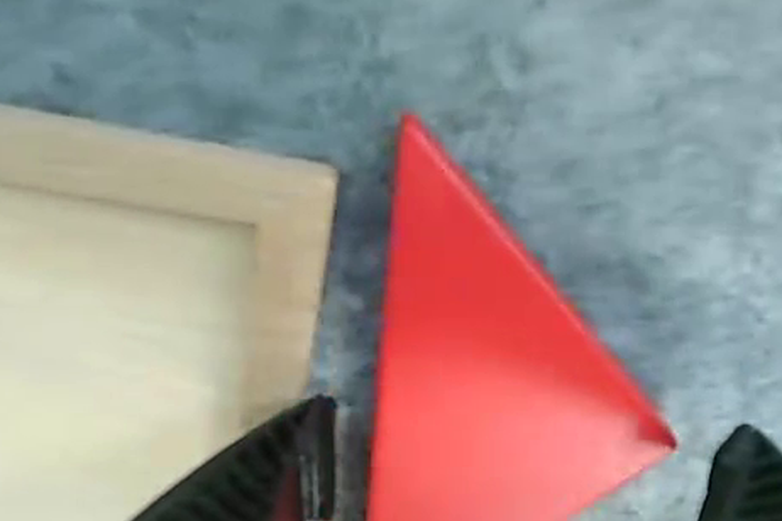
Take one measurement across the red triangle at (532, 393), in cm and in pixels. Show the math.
Actual size ≈ 4.1 cm
Endpoints: (379, 380), (651, 403)
Size in the image = √((651 − 379)² + (403 − 380)²) = 273 px
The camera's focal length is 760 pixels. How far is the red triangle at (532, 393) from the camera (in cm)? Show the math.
Distance from the camera = focal length × actual size ÷ size in the image = 760 × 4.1 ÷ 273 = 11.4 cm
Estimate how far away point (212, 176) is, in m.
0.11
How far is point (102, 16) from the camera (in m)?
0.11
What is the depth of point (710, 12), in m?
0.11
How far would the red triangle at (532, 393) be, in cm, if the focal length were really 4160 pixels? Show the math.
Distance from the camera = focal length × actual size ÷ size in the image = 4160 × 4.1 ÷ 273 = 62.5 cm
